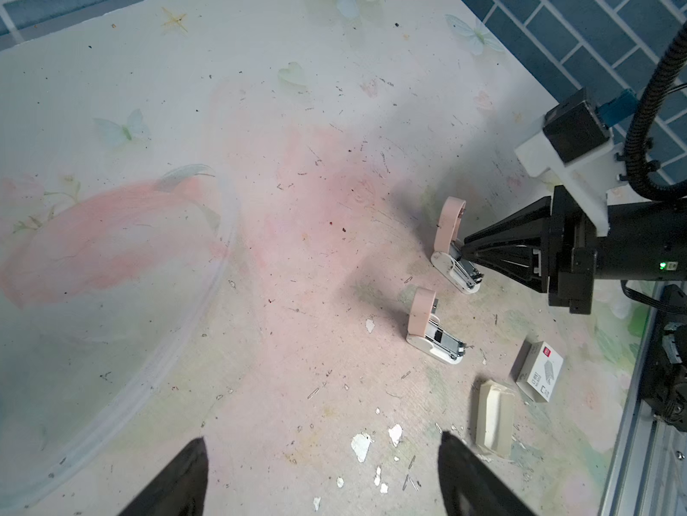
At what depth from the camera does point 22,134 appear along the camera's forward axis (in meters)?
0.233

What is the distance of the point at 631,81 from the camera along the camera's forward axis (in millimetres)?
523

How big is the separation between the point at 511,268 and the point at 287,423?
0.807 ft

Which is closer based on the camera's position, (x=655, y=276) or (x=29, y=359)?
(x=29, y=359)

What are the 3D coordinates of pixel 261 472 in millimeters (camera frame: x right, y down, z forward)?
(-64, 156, 212)

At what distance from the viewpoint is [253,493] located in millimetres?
205

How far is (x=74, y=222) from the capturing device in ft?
0.733

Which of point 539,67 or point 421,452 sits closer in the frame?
point 421,452

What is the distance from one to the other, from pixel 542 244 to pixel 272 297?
0.236m

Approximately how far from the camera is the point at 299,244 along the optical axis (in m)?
0.289

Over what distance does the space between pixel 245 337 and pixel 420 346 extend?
0.168 metres

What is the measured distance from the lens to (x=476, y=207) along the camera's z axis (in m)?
0.400

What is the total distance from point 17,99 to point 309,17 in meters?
0.330

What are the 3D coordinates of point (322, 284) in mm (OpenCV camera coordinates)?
(-22, 25, 284)

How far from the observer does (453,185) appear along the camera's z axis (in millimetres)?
397

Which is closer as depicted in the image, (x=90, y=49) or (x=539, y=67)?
(x=90, y=49)

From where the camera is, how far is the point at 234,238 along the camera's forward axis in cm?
26.7

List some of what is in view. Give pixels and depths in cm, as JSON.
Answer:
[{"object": "worked stapler", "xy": [455, 268], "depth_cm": 32.2}]
